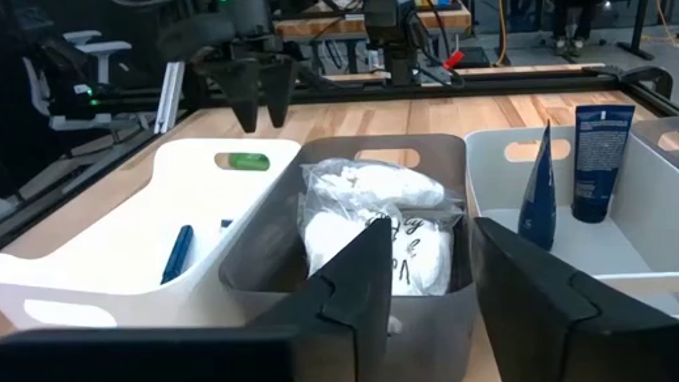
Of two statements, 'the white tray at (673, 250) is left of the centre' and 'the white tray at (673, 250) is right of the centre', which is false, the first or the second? The first.
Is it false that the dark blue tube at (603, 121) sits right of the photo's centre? No.
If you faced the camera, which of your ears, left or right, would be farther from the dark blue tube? Right.
